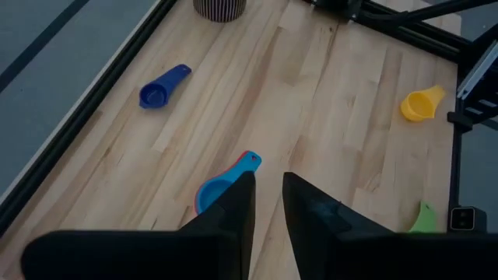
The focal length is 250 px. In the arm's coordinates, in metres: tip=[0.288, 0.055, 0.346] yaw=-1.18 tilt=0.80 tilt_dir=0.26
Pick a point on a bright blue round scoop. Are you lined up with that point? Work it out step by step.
Bright blue round scoop: pixel (213, 187)
Spot straight below the gripper: (230, 242)
Gap right in the image ≈ -0.033 m
Gap up in the image ≈ 0.078 m
Image right, in the arm's axes = (cos(yaw), sin(yaw)) = (cos(-1.18), sin(-1.18)) = (0.381, -0.925)
Image up, in the arm's axes = (-sin(yaw), cos(yaw)) = (0.925, 0.381)
Move = gap right * image right + gap up * image up = -0.033 * (0.381, -0.925) + 0.078 * (0.925, 0.381) = (0.060, 0.060) m
Target = tip + move = (0.288, 0.055) + (0.060, 0.060) = (0.348, 0.115) m
Distance to move = sqrt(0.060^2 + 0.060^2) = 0.085 m
Lined up (within 0.02 m)? 0.085 >= 0.02, so no
